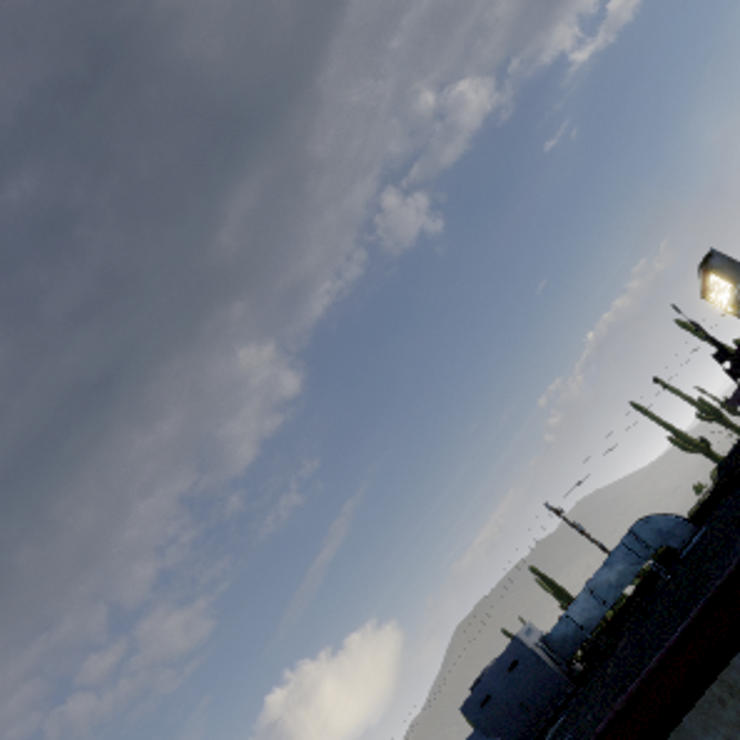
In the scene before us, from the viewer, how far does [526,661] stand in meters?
12.5

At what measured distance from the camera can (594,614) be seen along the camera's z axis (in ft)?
41.2

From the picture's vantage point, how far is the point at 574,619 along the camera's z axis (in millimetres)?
12626

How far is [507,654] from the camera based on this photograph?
1261 cm

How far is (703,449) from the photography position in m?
76.0

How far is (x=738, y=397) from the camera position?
64.3ft

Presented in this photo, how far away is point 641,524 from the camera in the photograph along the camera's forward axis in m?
12.4

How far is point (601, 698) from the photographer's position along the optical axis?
921 centimetres
